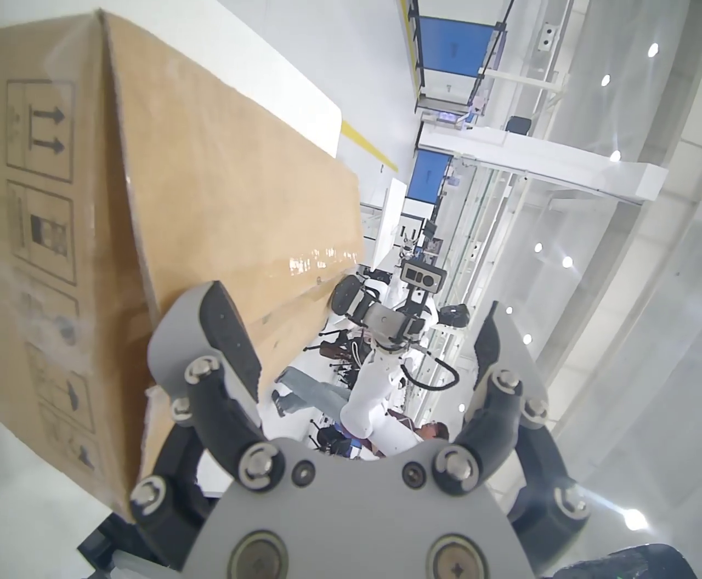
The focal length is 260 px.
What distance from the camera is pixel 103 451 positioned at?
11.1 cm

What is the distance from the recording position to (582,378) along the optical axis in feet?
13.658

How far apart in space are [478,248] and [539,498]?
6.911m

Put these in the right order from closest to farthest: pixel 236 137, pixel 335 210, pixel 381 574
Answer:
pixel 381 574
pixel 236 137
pixel 335 210

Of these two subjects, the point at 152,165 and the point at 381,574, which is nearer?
the point at 381,574

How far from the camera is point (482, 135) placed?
491.6 centimetres

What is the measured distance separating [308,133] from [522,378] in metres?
0.557

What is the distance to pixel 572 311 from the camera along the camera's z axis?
14.790 ft

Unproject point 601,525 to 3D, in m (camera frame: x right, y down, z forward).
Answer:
(3.489, 3.404, 3.255)

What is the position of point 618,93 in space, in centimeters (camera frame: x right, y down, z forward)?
(407.7, -307.9, 360.4)

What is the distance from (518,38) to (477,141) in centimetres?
171.3

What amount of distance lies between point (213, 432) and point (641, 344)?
545.0 centimetres

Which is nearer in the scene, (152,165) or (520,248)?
(152,165)

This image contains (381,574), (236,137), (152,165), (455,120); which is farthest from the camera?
(455,120)

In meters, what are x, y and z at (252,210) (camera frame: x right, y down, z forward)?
(-0.059, -0.045, 0.146)

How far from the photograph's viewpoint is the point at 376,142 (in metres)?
3.294

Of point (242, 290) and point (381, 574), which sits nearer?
point (381, 574)

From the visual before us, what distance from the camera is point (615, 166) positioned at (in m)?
3.680

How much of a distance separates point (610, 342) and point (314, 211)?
5.534 m

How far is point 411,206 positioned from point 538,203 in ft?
8.831

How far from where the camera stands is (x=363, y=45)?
2110 mm

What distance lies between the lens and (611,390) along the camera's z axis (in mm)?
3756

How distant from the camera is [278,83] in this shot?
37.9cm
